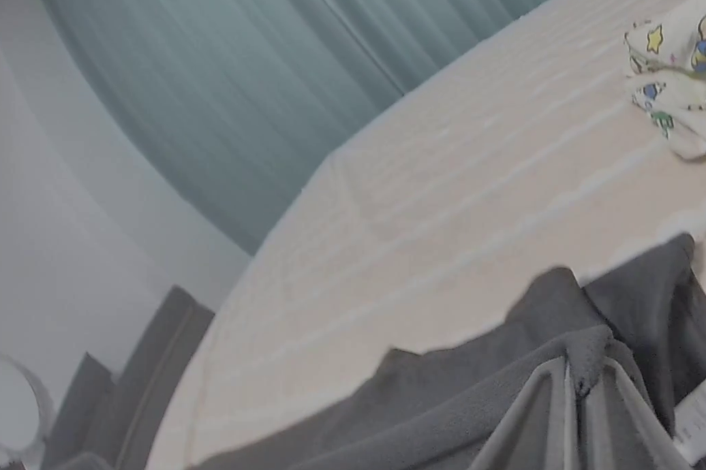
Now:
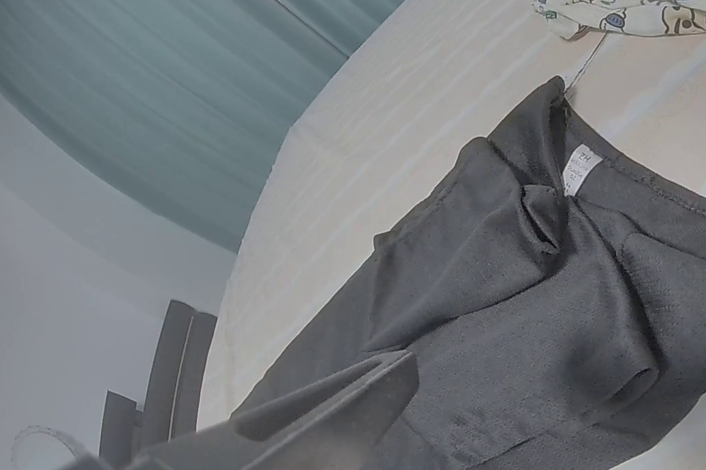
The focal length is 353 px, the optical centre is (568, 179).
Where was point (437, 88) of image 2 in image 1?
[489, 174]
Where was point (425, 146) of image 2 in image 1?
[463, 258]
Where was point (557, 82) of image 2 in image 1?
[685, 242]
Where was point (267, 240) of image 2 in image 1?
[270, 279]
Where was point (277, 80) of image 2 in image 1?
[326, 101]
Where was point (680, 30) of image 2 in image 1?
out of view
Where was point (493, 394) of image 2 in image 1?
out of view
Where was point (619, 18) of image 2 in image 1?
out of view
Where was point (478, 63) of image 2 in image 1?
[547, 156]
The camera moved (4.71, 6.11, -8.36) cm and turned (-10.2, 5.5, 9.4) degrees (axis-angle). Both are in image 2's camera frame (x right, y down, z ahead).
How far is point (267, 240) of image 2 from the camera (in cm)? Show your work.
Same point in image 1: (270, 279)
Lens distortion: too large to triangulate
Depth ≈ 58.9 cm
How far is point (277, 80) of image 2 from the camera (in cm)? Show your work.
Same point in image 1: (326, 101)
Lens distortion: too large to triangulate
Depth ≈ 134.1 cm
